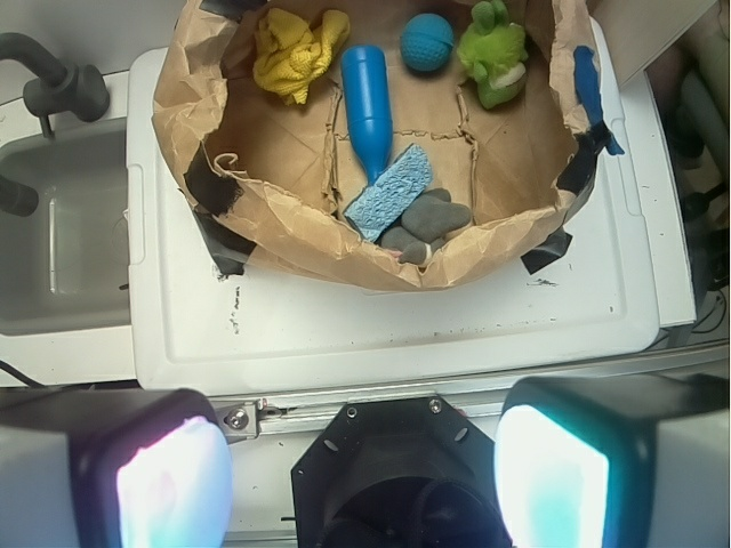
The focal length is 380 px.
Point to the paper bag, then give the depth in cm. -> (273, 235), 17.2 cm
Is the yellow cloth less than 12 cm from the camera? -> no
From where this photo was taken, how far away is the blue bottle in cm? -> 26.2 cm
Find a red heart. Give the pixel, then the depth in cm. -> not in this picture
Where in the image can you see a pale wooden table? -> no pale wooden table in view
